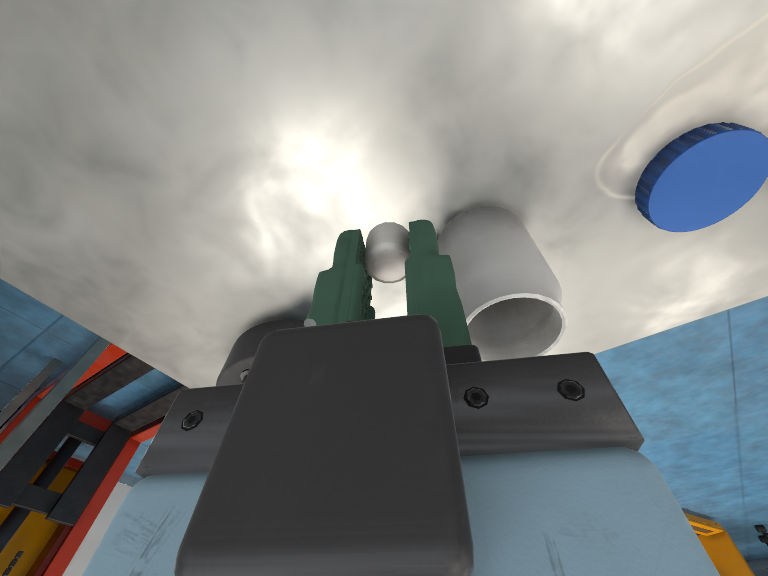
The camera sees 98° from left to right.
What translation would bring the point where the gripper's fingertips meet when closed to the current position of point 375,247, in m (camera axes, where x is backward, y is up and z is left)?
(0.015, 0.000, 0.006)

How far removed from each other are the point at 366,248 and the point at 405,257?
0.019 metres

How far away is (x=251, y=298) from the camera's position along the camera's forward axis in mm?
323

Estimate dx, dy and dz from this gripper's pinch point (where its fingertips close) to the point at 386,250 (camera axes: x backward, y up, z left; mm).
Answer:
(16, -2, 1)

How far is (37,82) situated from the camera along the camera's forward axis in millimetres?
213

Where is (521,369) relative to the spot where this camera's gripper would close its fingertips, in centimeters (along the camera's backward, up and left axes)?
(8.8, -3.4, -2.6)

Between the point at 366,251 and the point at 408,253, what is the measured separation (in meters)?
0.019

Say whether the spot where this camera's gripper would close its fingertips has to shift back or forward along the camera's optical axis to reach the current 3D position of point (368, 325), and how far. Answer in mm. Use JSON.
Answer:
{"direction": "back", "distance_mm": 101}

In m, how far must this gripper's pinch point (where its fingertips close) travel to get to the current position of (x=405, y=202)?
0.112

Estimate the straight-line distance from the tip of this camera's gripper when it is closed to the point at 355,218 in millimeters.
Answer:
119

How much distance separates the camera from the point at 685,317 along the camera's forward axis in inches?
12.76

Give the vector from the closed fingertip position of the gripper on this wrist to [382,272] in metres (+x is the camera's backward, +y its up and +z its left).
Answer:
(0.009, -0.010, 0.003)

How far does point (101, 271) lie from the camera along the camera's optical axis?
307 millimetres

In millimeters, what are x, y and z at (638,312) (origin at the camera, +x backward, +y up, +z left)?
(-322, -23, -242)

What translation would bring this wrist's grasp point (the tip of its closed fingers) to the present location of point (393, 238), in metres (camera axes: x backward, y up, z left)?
(0.013, 0.004, -0.002)

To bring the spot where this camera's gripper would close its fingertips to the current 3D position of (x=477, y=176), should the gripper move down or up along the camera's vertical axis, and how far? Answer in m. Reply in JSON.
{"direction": "up", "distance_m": 0.063}

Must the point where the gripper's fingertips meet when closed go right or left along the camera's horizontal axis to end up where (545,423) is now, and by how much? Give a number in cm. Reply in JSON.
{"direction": "right", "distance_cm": 2.6}

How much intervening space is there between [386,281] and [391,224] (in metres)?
0.026

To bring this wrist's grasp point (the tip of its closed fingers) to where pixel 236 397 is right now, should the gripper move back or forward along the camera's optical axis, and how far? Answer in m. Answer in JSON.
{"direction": "back", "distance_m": 0.081}

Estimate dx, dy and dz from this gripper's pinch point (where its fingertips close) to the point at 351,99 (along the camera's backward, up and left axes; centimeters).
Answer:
(-5.7, 10.2, 2.3)
